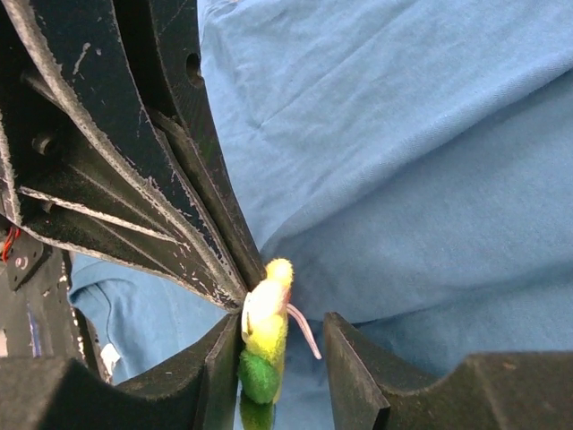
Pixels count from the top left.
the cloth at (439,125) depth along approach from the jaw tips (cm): 9
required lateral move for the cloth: right
